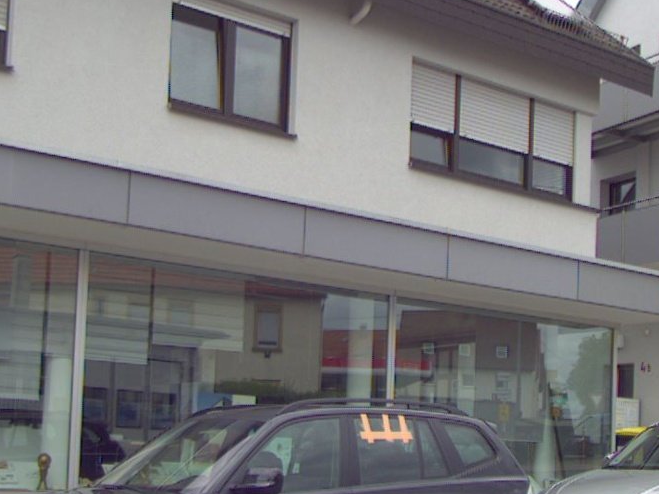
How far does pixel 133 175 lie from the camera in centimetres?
928

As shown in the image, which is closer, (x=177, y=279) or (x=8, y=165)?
(x=8, y=165)

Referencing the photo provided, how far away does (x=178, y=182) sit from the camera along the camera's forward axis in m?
9.57

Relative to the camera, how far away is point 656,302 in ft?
45.2

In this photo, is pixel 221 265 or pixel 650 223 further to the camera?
pixel 650 223

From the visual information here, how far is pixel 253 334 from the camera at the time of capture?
66.0ft

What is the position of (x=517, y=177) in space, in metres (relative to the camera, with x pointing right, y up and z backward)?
(2.66, 0.92, -14.62)

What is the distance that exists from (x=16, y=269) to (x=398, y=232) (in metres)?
4.15

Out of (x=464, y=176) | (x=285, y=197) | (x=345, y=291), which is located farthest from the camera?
(x=464, y=176)

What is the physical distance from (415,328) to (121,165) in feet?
29.9

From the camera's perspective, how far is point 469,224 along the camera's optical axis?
13.8 metres

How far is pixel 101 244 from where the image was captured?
392 inches

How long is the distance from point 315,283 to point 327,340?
8.39 metres

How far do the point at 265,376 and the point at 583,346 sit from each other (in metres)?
7.55

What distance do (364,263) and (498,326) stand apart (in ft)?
11.8

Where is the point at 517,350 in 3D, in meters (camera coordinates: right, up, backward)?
(2.61, -1.41, -13.97)

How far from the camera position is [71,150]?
1048cm

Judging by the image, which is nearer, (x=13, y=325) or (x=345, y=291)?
(x=13, y=325)

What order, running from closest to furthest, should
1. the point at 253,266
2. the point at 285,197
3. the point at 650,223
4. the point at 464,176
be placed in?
the point at 285,197 < the point at 253,266 < the point at 464,176 < the point at 650,223

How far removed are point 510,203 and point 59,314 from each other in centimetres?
686

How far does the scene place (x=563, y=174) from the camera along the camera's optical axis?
15.4m

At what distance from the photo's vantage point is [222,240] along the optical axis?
32.7 ft

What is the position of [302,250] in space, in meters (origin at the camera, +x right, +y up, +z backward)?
(-0.29, -0.04, -10.41)
